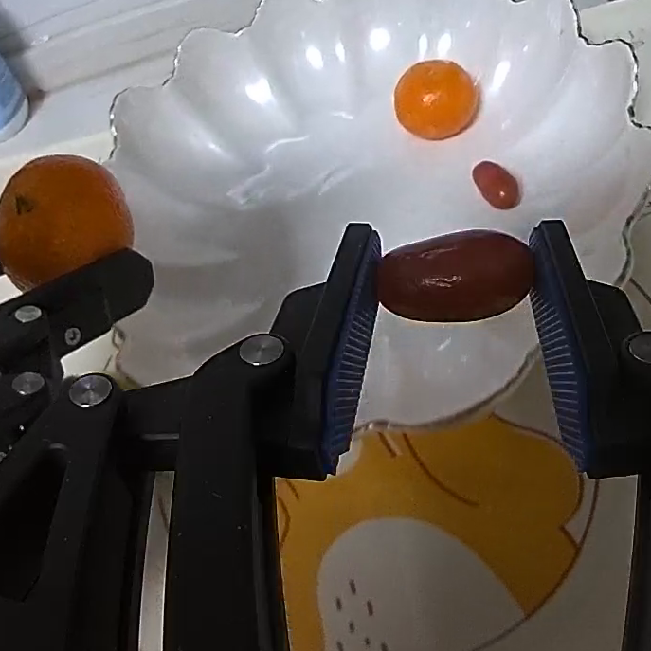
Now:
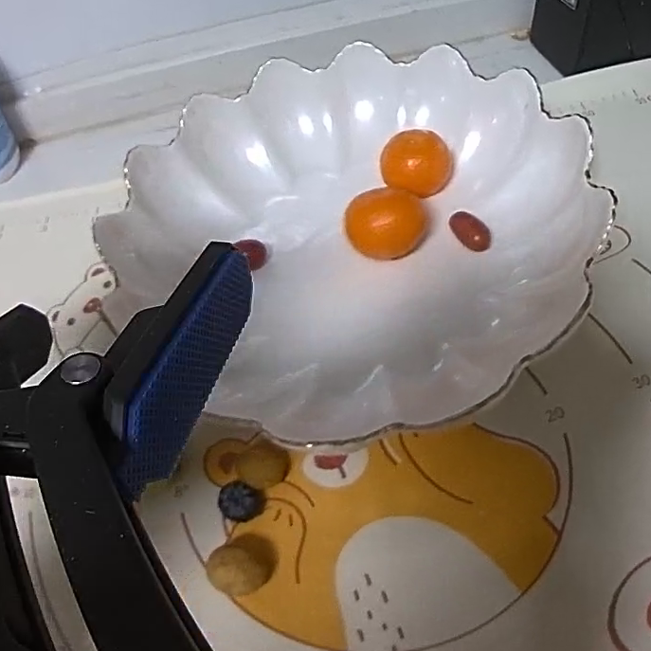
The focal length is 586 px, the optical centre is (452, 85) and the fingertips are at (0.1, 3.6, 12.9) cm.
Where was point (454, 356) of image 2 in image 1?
[475, 333]
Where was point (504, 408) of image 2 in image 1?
[523, 395]
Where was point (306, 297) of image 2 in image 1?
[309, 254]
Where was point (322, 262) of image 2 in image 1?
[330, 214]
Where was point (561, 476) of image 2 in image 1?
[586, 477]
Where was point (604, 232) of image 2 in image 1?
[649, 182]
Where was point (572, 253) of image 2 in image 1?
[612, 206]
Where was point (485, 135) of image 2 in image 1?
[515, 64]
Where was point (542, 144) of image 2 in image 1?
[579, 75]
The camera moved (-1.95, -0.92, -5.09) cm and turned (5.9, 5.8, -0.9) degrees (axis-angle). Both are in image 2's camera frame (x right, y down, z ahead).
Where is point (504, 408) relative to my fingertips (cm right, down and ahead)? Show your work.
Match in image 1: (523, 395)
Lens distortion: too large to triangulate
Depth ≈ 26.1 cm
Right of the camera ≈ 2.6 cm
Down from the camera ≈ 16.2 cm
Offset = (right, down, depth) − fingertips = (2.6, 16.2, 26.1) − (0.1, 3.6, 12.9) = (2.5, 12.6, 13.2) cm
Between the fingers? no
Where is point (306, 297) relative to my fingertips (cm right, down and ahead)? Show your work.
Match in image 1: (309, 254)
Lens distortion: large, but it mostly cancels out here
Without the rotation = (309, 254) rotated by (-5.9, -5.8, 0.9) degrees = (234, 325)
Parallax in x = 234 − 306 = -72 px
Pixels from centre = 234 − 452 = -218 px
Depth = (focal length × move right − pixels from centre × move ahead) ÷ parallax = (586 × (-1.95) − (-218) × (-5.09)) ÷ (-72) = (-1142.7 − 1109.62) ÷ (-72) = -2252.32 ÷ (-72) = 31.3 cm
Right of the camera ≈ -8.3 cm
Down from the camera ≈ 12.1 cm
Offset = (right, down, depth) − fingertips = (-8.3, 12.1, 31.3) − (0.1, 3.6, 12.9) = (-8.4, 8.5, 18.4) cm
Between the fingers? no
